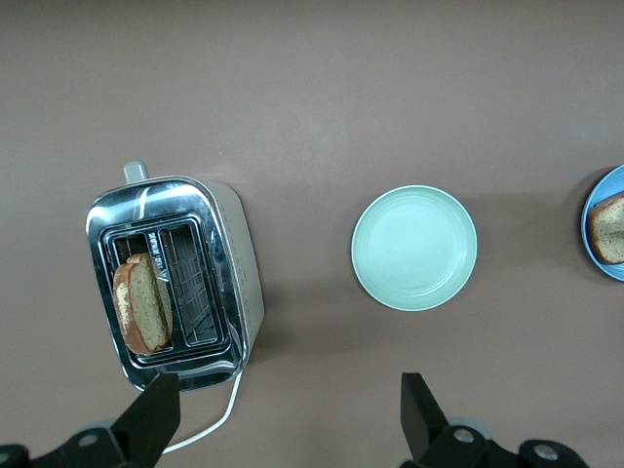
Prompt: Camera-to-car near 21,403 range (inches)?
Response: I'd need a view that shows the car, and this one doesn't.

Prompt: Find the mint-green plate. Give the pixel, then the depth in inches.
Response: 413,250, 23.9 inches

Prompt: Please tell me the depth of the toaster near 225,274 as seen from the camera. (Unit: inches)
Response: 16.8 inches.

